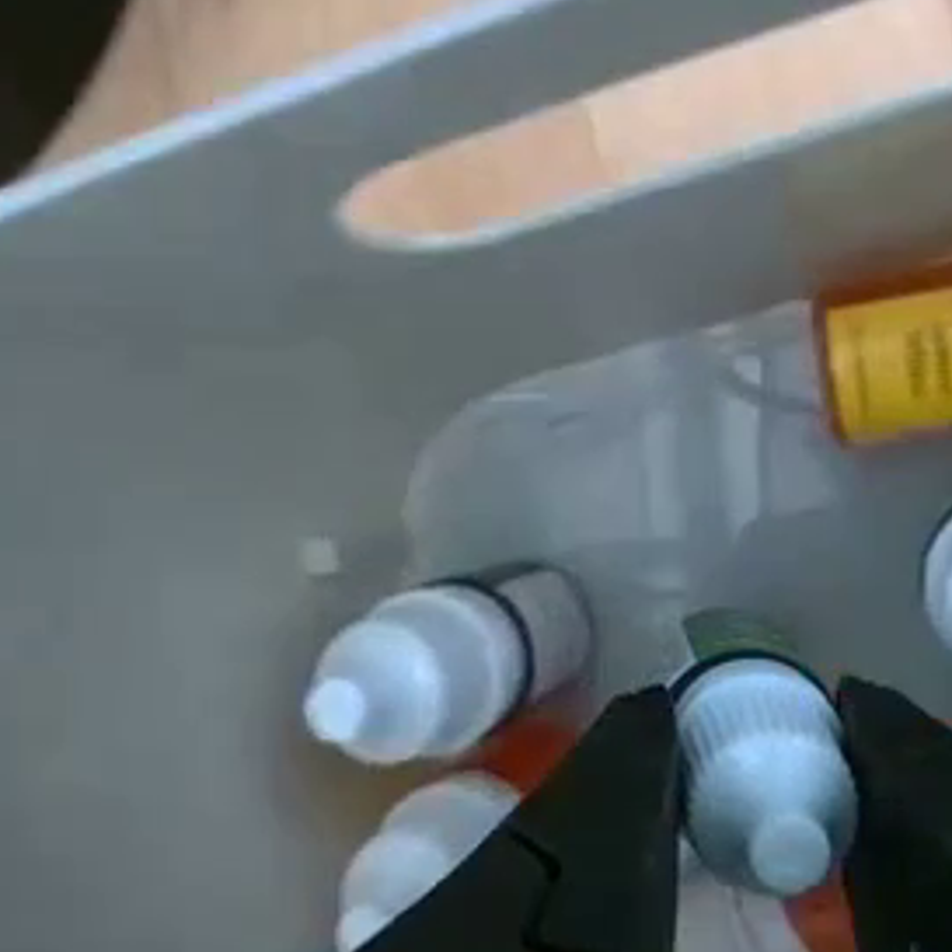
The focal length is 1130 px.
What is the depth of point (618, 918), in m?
0.063
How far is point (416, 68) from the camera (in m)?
0.065
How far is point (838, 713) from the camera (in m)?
0.099
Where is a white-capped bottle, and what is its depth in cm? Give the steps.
Location: (761, 751)
Endpoints: (690, 759), (839, 742)
Apparent span = √((839 − 690)² + (759 − 742)²) = 150 px
True span ≈ 1.2 cm
Distance = focal length × true span / apparent span = 1130 × 1.2 / 150 = 9.0 cm
